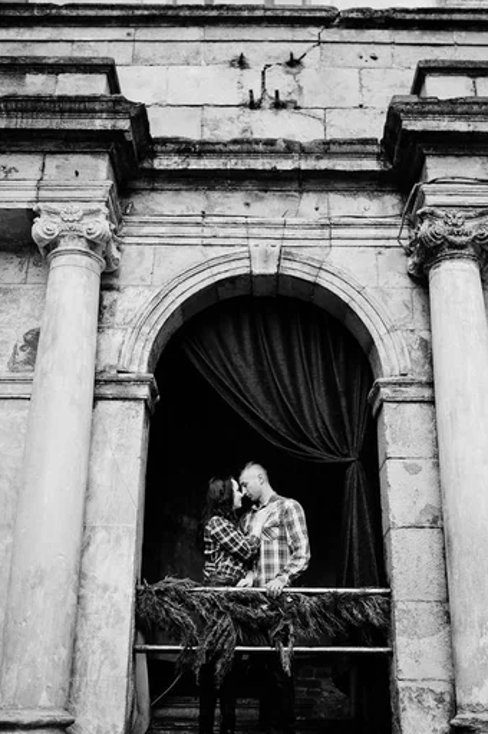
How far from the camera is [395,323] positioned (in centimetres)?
767

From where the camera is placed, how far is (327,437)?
7.83m

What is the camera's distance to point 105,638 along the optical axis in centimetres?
660

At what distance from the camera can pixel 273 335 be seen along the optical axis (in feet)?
27.3

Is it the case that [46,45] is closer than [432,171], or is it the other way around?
[432,171]

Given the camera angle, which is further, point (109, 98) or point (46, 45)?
point (46, 45)

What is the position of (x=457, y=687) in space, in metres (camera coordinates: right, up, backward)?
(1.54, -2.32, -6.23)

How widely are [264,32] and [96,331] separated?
3.98 metres

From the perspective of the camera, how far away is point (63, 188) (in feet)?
24.8

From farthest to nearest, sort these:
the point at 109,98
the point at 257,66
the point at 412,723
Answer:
1. the point at 257,66
2. the point at 109,98
3. the point at 412,723

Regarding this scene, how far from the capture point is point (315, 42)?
9.06m

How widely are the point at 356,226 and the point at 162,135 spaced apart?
7.16ft

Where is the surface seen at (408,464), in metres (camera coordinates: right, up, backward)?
(1.37, -0.81, -7.16)

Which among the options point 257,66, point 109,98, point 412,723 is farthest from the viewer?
point 257,66

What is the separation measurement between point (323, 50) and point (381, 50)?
1.99 feet

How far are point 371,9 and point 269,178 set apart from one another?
247cm

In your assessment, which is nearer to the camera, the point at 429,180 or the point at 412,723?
the point at 412,723

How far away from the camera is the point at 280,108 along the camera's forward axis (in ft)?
28.6

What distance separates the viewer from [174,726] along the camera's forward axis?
27.2ft

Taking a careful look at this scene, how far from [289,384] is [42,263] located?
2.56 m

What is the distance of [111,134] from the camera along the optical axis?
758 centimetres

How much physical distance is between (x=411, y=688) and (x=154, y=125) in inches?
227

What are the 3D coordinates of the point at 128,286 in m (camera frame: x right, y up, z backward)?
(-1.05, 0.73, -7.83)
